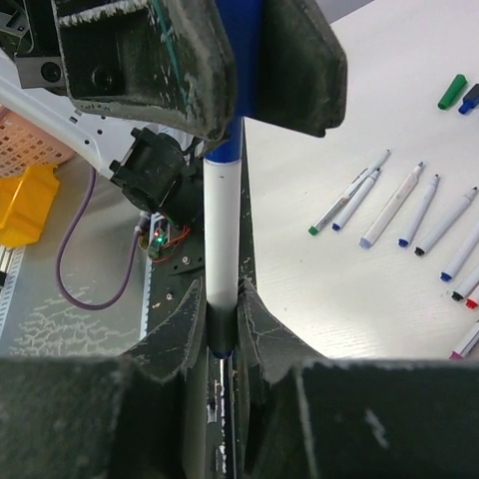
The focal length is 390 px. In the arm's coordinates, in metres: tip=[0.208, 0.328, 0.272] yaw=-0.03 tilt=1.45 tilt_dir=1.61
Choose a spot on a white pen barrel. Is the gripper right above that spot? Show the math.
White pen barrel: at (221, 220)
Where the gripper would land: (372, 392)
Offset right in the image ~ 0.026 m, ignoring height (the point only appears left of the landing spot because of the viewpoint)
Offset up in the image ~ -0.006 m, ignoring height (the point only appears above the landing spot because of the viewpoint)
Image right, in the arm's axes = (cos(yaw), sin(yaw)) = (cos(-0.03), sin(-0.03)) = (1.000, -0.030)
Image up, in the arm's axes = (-sin(yaw), cos(yaw)) = (0.030, 1.000)
Move = offset right * image right + offset up * image up = 0.026 * (1.000, -0.030) + (-0.006) * (0.030, 1.000) = (0.026, -0.007) m
New position = tip + move = (0.208, 0.328) + (0.026, -0.007) = (0.234, 0.321) m
Length of the move = sqrt(0.026**2 + (-0.007)**2) = 0.027 m
Lined up (within 0.02 m)? 0.027 >= 0.02, so no
